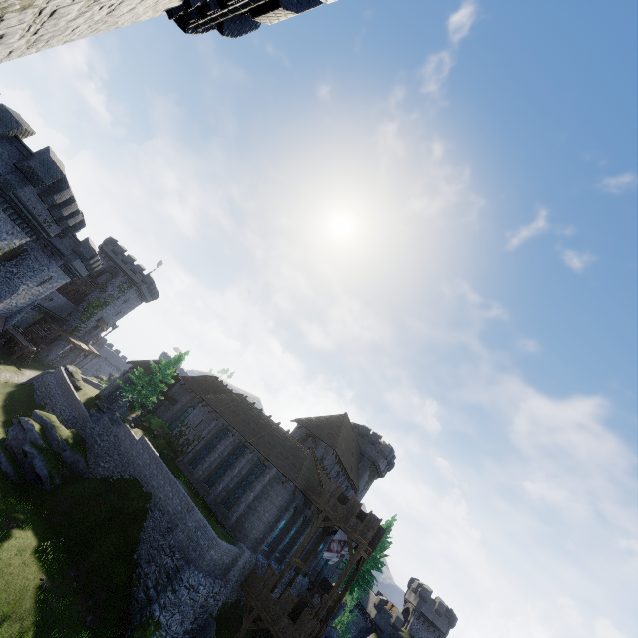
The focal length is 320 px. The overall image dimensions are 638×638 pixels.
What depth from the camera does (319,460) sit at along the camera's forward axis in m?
37.7

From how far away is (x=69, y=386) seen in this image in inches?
1479

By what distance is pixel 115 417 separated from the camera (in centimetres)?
3275

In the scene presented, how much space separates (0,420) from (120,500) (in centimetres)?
1644

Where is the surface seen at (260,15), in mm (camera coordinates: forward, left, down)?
(9508, 1738, -9047)

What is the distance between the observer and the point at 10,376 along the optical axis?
39938 millimetres

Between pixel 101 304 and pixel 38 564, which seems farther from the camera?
pixel 101 304

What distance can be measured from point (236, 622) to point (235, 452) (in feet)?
41.3

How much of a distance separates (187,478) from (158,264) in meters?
47.9

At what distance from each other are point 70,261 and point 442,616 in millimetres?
75023

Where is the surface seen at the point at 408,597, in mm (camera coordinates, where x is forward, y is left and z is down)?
(56062, -15680, 48967)

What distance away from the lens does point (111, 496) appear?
25.3 metres

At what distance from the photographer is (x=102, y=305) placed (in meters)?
59.8

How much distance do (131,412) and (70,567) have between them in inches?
671

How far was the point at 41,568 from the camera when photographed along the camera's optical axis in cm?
1842

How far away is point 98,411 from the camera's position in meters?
34.6

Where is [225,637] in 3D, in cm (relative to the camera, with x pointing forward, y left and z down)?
(2302, 672, 2298)

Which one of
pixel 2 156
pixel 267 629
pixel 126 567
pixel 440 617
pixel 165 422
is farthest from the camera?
pixel 440 617

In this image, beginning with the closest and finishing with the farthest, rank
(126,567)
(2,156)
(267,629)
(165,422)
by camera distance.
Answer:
(2,156)
(126,567)
(267,629)
(165,422)

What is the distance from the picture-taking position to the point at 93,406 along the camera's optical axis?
3978 cm

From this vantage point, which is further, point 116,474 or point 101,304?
point 101,304

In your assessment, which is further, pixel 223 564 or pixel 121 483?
pixel 121 483

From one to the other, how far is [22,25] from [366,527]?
30.9 meters
